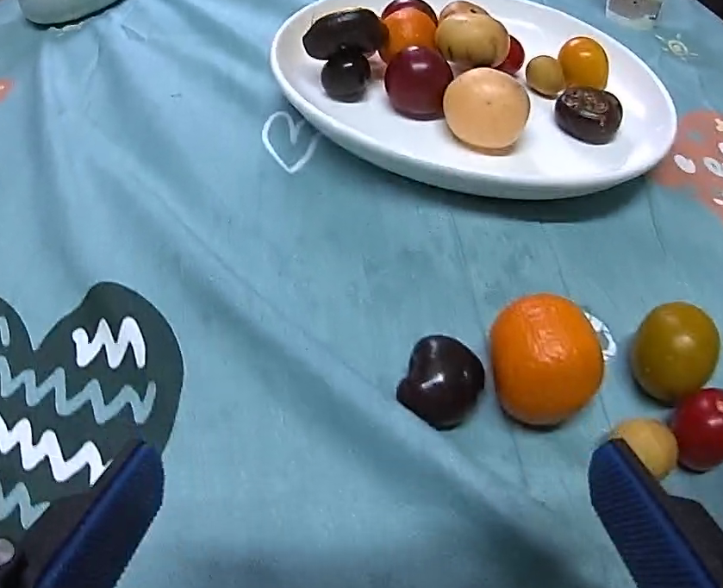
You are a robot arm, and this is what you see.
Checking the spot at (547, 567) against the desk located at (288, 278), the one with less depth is the spot at (547, 567).
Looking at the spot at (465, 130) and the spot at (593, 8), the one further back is the spot at (593, 8).
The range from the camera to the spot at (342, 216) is 25.1cm.
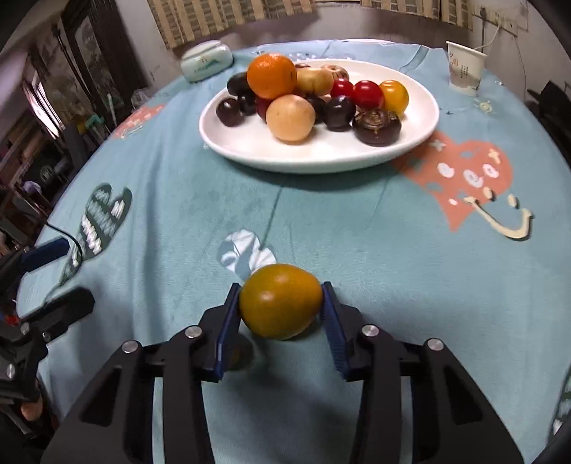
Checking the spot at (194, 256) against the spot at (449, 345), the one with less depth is the spot at (449, 345).
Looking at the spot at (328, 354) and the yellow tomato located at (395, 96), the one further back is the yellow tomato located at (395, 96).
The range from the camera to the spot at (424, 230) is 13.0cm.
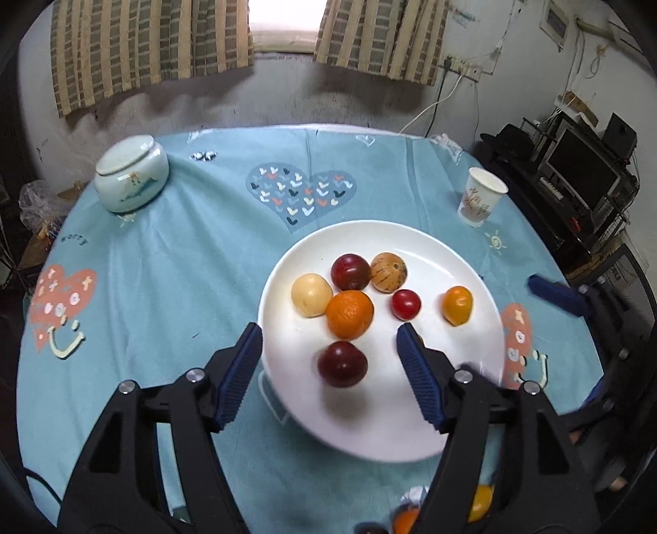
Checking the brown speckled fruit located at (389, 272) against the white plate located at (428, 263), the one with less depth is the brown speckled fruit.
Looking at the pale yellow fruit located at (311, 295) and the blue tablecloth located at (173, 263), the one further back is the blue tablecloth.
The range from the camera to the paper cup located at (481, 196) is 33.0cm.
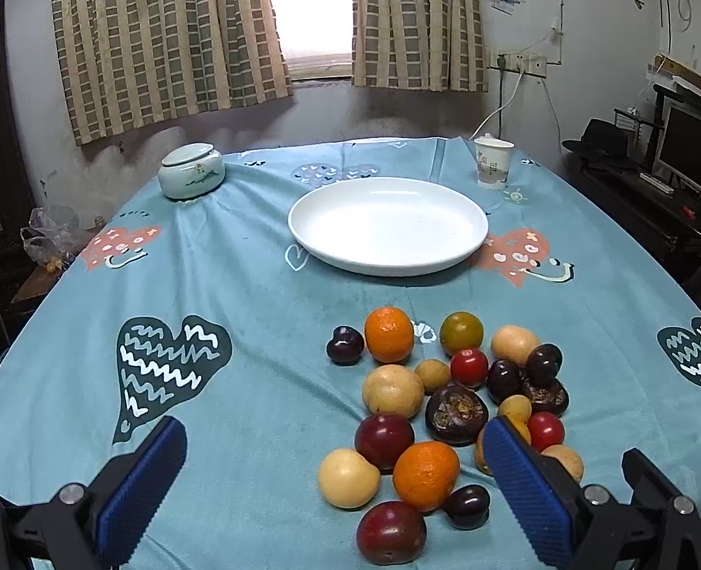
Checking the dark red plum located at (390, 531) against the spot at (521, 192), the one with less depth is the dark red plum located at (390, 531).
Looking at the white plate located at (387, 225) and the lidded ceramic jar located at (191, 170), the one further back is the lidded ceramic jar.
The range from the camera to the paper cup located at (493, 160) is 56.9cm.
